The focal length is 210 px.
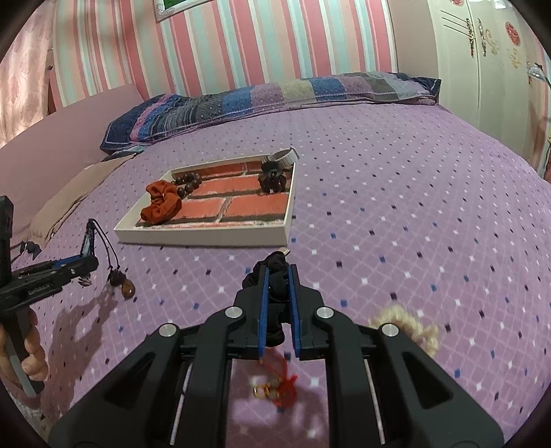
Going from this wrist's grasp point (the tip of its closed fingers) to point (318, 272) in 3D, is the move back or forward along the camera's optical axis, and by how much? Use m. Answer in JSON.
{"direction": "forward", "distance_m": 0.098}

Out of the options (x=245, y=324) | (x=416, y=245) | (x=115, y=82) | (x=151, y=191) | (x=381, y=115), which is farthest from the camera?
(x=115, y=82)

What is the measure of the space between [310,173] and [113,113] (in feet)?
5.475

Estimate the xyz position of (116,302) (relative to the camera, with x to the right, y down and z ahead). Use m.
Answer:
(-0.228, 0.119, 0.225)

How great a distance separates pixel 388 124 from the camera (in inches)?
24.05

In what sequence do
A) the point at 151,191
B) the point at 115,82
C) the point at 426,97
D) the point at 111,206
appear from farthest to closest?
the point at 115,82, the point at 426,97, the point at 111,206, the point at 151,191

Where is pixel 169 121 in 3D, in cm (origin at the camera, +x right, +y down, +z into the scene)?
(-61.8, -57.6, 105.1)

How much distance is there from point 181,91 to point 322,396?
2.008m

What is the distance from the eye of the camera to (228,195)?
0.399 m

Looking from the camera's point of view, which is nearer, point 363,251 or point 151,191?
point 363,251

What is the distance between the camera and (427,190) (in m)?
0.305

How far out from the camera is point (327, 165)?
0.431 meters

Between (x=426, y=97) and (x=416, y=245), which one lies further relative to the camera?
(x=426, y=97)

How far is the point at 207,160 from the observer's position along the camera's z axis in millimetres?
577

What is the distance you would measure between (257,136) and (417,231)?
56.6 centimetres

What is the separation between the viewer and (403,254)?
0.722 ft

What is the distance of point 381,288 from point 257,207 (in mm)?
225

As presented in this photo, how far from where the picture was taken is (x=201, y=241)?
0.940ft

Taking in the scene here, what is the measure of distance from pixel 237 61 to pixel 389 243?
5.629 feet

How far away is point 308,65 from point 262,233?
1.615m

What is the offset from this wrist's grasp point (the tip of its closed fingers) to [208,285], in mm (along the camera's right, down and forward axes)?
(-80, 43, 107)

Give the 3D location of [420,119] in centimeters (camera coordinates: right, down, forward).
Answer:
(58.7, -40.0, 63.8)

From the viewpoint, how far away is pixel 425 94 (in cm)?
84.4

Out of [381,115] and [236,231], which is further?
[381,115]

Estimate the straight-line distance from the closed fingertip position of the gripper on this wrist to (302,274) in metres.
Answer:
0.107

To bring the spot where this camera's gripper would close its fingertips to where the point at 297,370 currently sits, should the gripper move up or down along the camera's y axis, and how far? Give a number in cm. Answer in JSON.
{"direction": "down", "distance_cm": 9.2}

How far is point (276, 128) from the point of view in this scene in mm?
713
